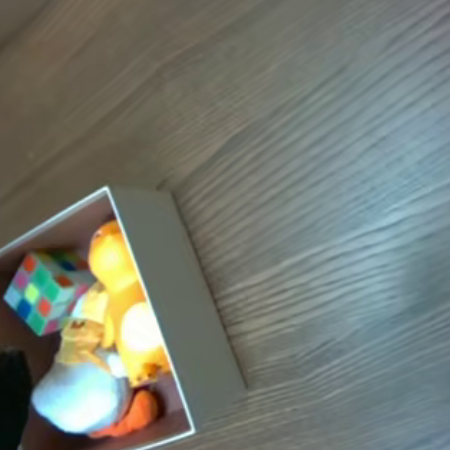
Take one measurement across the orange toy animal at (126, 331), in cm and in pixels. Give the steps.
Real size ≈ 12.7 cm
Edge pixels: (91, 239), (146, 383)
Apparent size = √((146 − 91)² + (383 − 239)²) = 154 px
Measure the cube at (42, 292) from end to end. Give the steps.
Real size ≈ 7.7 cm
Edge pixels: (23, 319), (73, 251)
Apparent size = √((73 − 23)² + (319 − 251)²) = 84 px
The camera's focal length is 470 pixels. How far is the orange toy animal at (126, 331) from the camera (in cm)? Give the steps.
Depth = focal length × real size / apparent size = 470 × 12.7 / 154 = 38.8 cm
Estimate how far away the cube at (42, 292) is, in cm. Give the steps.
Depth = focal length × real size / apparent size = 470 × 7.7 / 84 = 43.1 cm
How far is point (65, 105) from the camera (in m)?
0.503
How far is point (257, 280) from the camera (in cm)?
40.4
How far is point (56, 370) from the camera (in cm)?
40.4
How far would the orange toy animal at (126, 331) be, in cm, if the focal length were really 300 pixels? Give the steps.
Depth = focal length × real size / apparent size = 300 × 12.7 / 154 = 24.7 cm
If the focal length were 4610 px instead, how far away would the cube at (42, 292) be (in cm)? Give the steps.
Depth = focal length × real size / apparent size = 4610 × 7.7 / 84 = 422.6 cm
